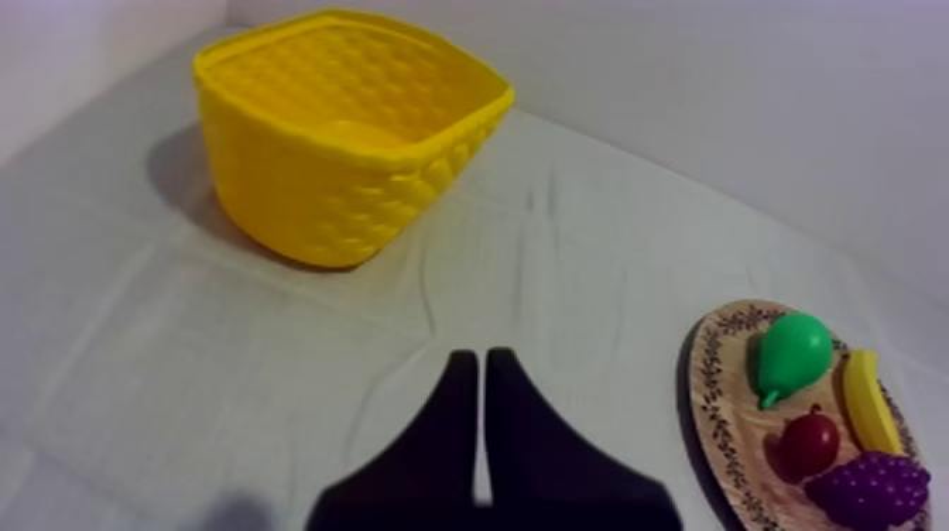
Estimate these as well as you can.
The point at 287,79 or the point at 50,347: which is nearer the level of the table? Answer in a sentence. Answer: Of the point at 287,79 and the point at 50,347, the point at 50,347 is lower.
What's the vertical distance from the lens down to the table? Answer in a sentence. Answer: The camera is 28.2 cm above the table.
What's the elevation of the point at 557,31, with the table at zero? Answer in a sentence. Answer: Measured up from the table, the point at 557,31 is at 12.1 cm.
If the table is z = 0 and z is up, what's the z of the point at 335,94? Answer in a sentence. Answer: Measured up from the table, the point at 335,94 is at 4.6 cm.
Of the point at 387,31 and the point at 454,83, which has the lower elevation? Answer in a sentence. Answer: The one that's lower is the point at 454,83.
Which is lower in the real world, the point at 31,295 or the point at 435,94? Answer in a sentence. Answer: Of the point at 31,295 and the point at 435,94, the point at 31,295 is lower.
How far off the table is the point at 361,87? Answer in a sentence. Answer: The point at 361,87 is 5.5 cm above the table.
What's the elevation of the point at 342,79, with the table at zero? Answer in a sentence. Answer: Measured up from the table, the point at 342,79 is at 6.1 cm.
